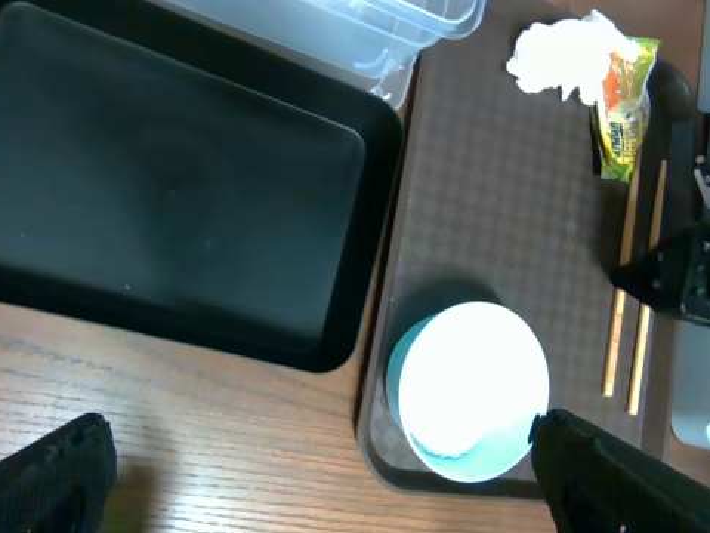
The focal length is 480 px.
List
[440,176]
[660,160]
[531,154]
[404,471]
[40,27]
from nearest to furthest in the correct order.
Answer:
[40,27] < [404,471] < [440,176] < [531,154] < [660,160]

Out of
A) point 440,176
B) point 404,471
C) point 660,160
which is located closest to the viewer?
point 404,471

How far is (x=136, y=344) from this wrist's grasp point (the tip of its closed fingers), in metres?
0.233

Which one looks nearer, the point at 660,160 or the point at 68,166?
the point at 68,166

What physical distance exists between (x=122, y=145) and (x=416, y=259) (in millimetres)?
220

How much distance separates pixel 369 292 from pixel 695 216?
369 mm

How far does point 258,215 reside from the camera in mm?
324

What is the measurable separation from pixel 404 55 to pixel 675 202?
328 millimetres

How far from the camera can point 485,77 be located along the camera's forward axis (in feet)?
1.337

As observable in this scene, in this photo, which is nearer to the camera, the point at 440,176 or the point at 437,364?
the point at 437,364

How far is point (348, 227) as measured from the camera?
34.8 centimetres

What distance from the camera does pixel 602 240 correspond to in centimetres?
44.4

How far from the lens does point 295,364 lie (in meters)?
0.314

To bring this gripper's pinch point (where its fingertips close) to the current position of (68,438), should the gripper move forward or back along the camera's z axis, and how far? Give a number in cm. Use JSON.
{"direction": "back", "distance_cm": 1.7}

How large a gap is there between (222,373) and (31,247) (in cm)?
13.8

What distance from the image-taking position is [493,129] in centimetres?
40.7

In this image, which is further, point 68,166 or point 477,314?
point 477,314

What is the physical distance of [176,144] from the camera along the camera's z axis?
1.007 ft

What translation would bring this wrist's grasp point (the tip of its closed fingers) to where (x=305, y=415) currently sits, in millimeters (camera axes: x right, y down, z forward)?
(-27, 68, 233)

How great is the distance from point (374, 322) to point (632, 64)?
32.6cm

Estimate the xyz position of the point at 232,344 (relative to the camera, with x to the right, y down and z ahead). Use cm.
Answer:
(-8.0, 5.1, 31.0)

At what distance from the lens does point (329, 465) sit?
0.332 m

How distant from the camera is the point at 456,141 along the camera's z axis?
1.285ft

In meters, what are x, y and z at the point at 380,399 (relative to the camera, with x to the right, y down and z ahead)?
(0.018, 0.094, 0.343)

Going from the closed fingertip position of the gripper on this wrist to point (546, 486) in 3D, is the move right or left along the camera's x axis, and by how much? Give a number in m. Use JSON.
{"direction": "right", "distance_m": 0.042}

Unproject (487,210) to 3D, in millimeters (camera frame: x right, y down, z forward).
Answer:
(106, -45, 398)
